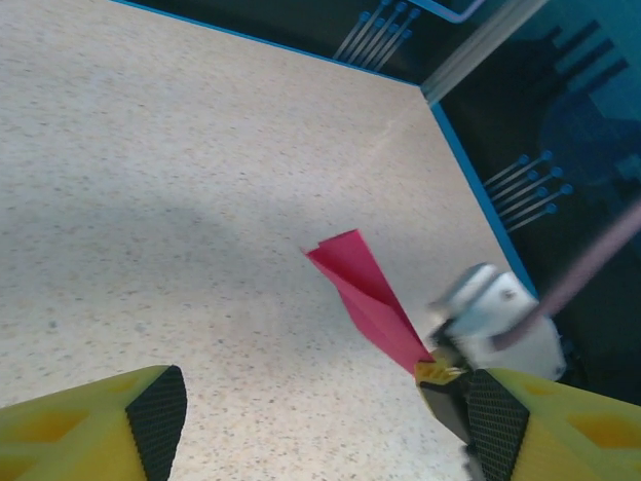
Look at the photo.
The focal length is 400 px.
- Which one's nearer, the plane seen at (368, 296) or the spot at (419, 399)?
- the plane seen at (368, 296)
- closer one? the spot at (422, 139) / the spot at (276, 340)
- the spot at (276, 340)
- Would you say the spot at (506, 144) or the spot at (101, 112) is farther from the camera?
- the spot at (506, 144)
